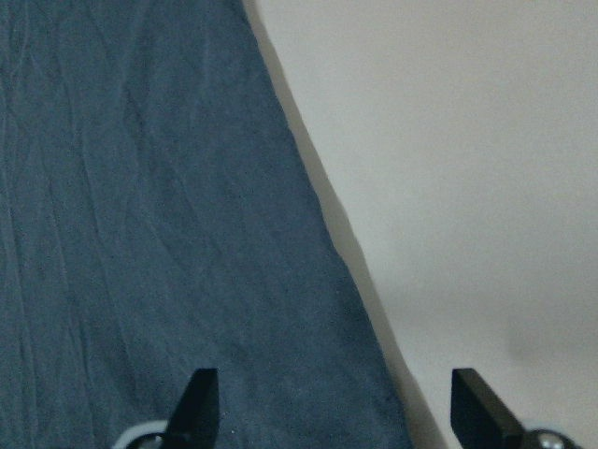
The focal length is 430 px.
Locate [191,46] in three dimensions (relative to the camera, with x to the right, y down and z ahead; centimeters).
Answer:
(-5.7, -9.3, 22.7)

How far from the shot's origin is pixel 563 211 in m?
0.166

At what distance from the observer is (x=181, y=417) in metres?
0.111

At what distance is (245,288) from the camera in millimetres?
207

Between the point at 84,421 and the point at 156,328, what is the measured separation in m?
0.071

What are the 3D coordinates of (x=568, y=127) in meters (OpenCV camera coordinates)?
(0.104, -0.037, 0.167)

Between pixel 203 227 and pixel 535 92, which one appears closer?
pixel 535 92

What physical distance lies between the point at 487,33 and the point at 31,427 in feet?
1.039

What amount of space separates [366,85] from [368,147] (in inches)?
1.13

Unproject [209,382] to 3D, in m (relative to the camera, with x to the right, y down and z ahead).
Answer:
(-0.027, 0.047, 0.128)

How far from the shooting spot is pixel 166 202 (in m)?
0.227

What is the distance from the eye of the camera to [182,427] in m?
0.106

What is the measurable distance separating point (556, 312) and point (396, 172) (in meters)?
0.083

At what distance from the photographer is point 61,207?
0.254 metres

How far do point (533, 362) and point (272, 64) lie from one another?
17.7cm

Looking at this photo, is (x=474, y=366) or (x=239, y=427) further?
(x=239, y=427)

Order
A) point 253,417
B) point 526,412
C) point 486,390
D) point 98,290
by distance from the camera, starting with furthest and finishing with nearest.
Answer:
point 98,290 → point 253,417 → point 526,412 → point 486,390

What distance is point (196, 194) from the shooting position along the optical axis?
0.222 metres

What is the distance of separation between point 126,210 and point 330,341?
0.131 m

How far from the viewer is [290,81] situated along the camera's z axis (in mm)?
213

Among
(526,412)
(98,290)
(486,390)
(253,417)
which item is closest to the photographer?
(486,390)

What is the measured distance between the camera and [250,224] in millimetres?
209
